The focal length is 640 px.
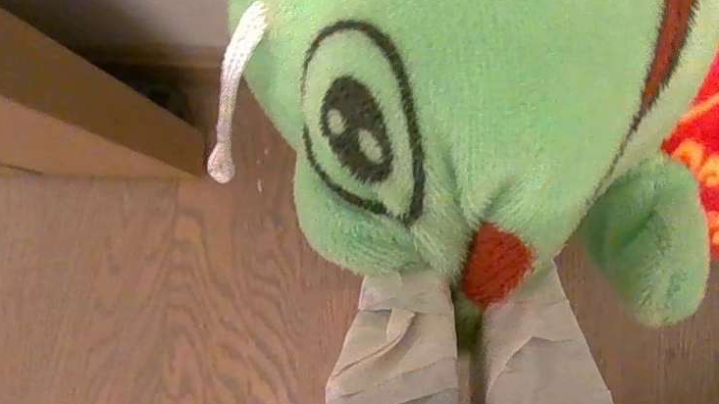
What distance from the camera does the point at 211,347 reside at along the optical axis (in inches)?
23.53

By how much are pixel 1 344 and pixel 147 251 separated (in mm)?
169

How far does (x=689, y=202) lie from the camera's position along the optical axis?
11.3 cm

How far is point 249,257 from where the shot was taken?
603 millimetres

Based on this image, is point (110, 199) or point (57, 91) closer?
point (57, 91)

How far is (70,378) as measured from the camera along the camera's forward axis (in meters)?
0.61

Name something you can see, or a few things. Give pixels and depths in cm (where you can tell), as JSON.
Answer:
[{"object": "green plush toy", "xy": [506, 61]}, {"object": "wood floor", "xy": [7, 347], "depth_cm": 61.8}]

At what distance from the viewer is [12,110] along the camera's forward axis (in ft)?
1.16

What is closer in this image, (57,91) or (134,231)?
(57,91)

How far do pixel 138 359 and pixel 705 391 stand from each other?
523mm

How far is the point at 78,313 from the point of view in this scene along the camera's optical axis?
2.014 feet

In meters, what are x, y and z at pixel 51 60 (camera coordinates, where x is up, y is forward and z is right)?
(0.077, 0.360, -0.167)

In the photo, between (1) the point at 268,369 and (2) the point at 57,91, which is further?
(1) the point at 268,369

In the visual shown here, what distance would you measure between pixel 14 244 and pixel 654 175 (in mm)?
643

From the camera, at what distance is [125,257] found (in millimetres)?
615

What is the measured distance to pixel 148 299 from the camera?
0.61 meters

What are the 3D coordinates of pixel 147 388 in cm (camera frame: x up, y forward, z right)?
(-17.6, 60.0, -19.9)

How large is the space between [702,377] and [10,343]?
648mm
